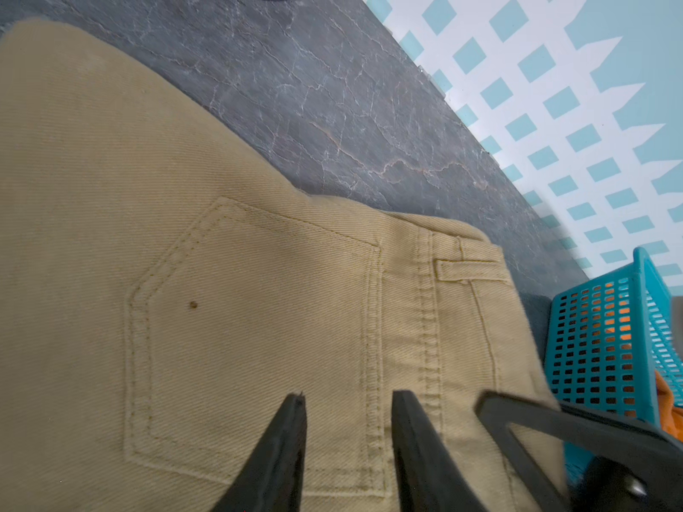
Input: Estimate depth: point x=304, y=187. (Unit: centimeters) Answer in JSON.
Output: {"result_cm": 22.4}
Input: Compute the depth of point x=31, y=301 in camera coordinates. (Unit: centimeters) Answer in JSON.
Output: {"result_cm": 11.8}
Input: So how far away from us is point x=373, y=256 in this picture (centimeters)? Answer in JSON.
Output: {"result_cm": 21.2}
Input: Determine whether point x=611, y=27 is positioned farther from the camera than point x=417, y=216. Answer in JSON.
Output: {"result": true}
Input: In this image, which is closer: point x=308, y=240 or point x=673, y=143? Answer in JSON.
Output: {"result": "point x=308, y=240"}
